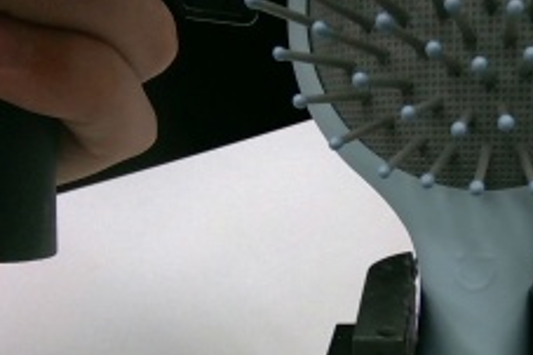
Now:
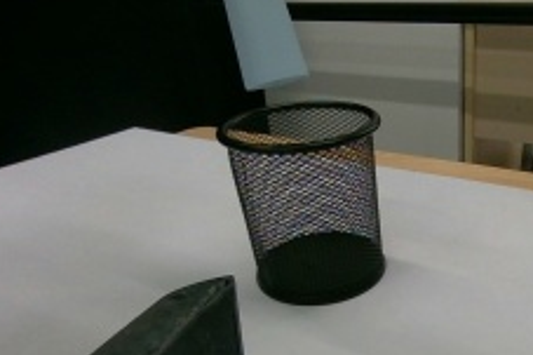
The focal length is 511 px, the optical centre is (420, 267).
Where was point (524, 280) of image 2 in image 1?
out of view
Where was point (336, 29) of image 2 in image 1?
out of view
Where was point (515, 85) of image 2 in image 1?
out of view
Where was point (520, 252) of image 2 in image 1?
out of view
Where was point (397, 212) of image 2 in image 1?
out of view
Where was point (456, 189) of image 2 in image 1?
out of view
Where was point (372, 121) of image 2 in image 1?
out of view
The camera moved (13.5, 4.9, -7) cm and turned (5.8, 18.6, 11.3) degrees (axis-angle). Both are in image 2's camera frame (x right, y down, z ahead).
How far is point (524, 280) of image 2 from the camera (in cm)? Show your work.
Same point in image 1: out of view, so can't triangulate
Depth by eye ≈ 32.1 cm
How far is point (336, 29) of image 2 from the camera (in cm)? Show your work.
Same point in image 1: out of view, so can't triangulate
Depth by eye ≈ 154.8 cm
